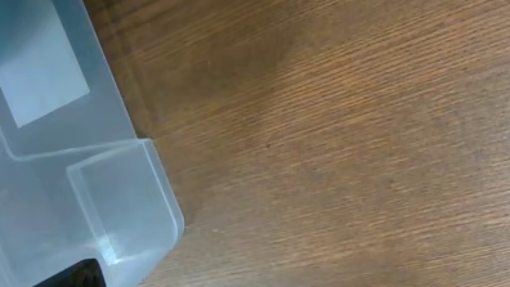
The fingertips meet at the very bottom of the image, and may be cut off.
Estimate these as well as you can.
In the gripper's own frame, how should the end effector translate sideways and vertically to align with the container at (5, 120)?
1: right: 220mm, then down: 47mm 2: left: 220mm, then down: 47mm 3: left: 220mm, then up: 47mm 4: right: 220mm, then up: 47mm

2

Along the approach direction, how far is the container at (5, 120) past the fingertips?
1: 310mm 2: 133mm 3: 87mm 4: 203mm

4

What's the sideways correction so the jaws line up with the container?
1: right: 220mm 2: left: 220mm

2

